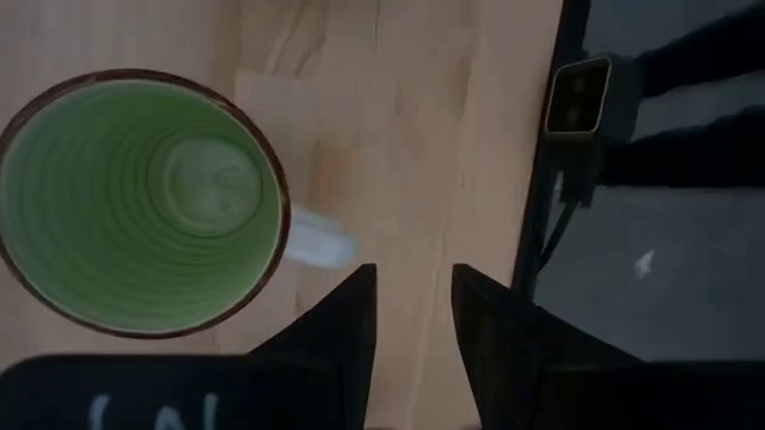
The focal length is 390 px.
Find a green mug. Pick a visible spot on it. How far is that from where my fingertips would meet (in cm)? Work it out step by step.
Where the fingertips would meet: pixel (420, 286), depth: about 11.0 cm
Green mug: pixel (152, 225), depth: about 17.6 cm
Forward = object depth - fingertip depth = 17.6 - 11.0 = 6.6 cm
Right of the fingertips: about -11.6 cm
Down from the fingertips: about -1.6 cm
Total distance = sqrt(forward^2 + right^2 + down^2) = sqrt(6.6^2 + (-11.6)^2 + (-1.6)^2) = 13.4 cm
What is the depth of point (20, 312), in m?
0.212
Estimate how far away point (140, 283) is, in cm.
13.9
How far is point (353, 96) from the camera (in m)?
0.234
